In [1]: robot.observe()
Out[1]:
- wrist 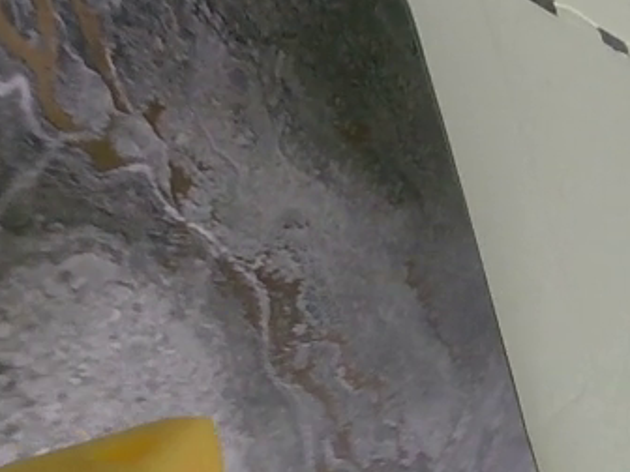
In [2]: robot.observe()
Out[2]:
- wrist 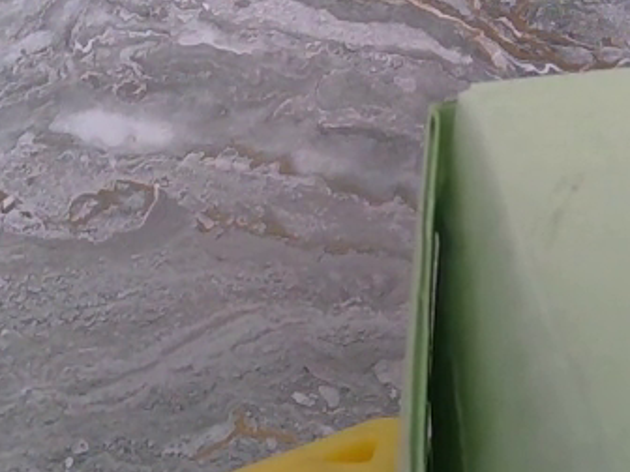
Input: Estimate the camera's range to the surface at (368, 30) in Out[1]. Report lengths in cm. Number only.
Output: 15.5
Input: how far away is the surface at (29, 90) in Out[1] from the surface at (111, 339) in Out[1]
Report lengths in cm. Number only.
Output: 4.2
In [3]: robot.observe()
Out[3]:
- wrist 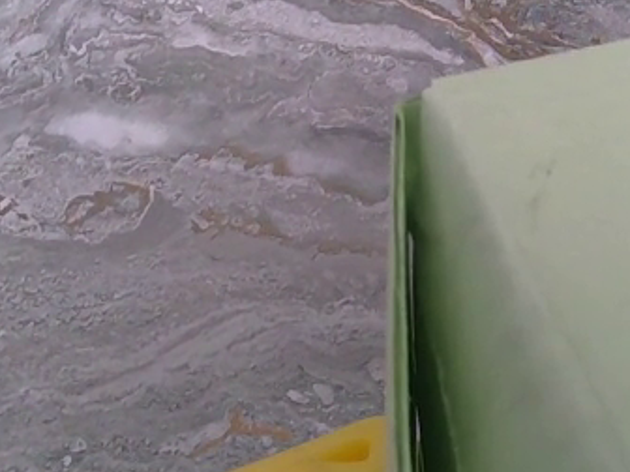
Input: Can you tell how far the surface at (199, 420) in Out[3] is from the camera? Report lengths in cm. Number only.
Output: 16.9
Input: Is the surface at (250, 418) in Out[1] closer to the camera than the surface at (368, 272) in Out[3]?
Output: yep
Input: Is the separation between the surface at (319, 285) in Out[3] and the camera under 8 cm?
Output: nope
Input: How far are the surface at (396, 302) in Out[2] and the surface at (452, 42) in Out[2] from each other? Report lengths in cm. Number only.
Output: 8.8
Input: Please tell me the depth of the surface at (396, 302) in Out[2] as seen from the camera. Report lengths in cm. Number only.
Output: 17.5
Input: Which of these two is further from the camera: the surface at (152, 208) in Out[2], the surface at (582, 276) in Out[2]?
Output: surface at (152, 208) in Out[2]
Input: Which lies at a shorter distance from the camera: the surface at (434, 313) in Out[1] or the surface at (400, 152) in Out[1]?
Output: surface at (400, 152) in Out[1]
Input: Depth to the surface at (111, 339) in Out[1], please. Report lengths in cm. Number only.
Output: 12.3
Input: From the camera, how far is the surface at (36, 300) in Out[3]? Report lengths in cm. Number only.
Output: 18.7
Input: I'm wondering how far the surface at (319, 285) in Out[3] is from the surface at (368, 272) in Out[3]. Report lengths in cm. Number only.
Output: 1.2
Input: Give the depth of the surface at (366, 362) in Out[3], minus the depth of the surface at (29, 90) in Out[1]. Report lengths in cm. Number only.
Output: 6.9
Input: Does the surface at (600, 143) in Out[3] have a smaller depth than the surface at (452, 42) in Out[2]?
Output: yep
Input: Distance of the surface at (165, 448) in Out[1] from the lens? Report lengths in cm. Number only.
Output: 8.4
